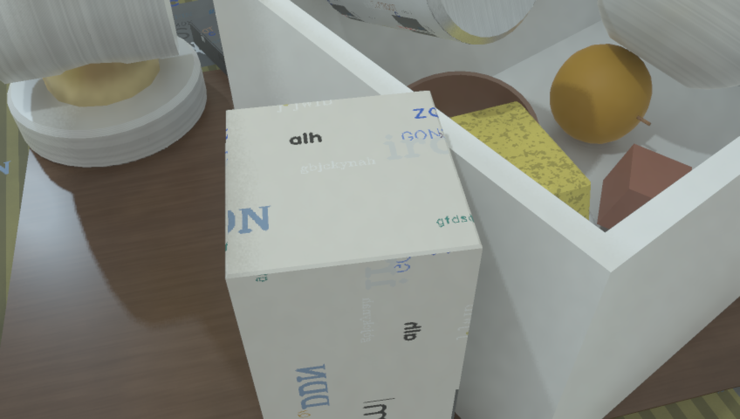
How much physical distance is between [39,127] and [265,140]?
32.4 centimetres

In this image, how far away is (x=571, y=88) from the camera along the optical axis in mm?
460

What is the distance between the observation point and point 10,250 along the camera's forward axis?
0.440 metres

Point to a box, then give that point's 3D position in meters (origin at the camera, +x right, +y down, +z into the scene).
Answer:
[349, 257], at (-0.006, 0.013, 0.183)

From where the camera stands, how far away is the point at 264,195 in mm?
200

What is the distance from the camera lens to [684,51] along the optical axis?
39.0cm

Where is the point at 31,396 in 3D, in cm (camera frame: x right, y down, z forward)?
(-18.3, 10.2, 36.8)

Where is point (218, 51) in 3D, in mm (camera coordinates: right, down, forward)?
(-124, -130, 557)

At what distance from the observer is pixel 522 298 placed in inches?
10.02

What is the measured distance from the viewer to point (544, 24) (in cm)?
56.0

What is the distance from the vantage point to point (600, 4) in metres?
0.429

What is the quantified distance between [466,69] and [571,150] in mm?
104

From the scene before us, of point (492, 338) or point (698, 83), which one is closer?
point (492, 338)

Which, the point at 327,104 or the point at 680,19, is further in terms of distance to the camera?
the point at 680,19

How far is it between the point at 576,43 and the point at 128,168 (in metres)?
0.385

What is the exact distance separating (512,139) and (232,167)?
7.00 inches

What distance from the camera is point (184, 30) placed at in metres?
0.619

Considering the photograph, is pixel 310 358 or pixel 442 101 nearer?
pixel 310 358
